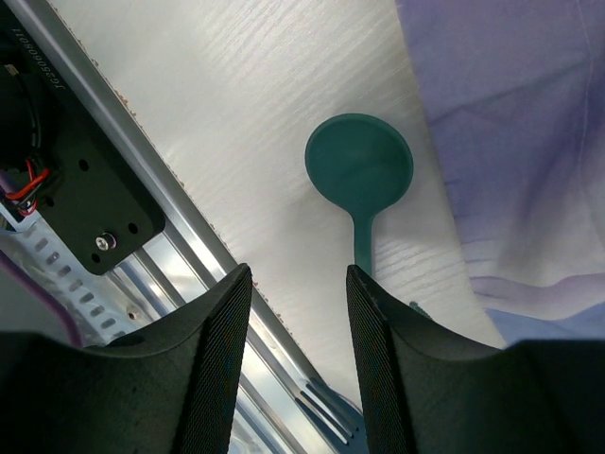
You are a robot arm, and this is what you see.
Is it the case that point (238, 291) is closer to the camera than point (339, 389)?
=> yes
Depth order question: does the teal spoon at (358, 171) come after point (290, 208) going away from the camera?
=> no
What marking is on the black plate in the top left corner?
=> Small printed lettering.
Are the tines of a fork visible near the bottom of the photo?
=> Yes, they are.
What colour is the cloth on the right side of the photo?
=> The cloth is purple.
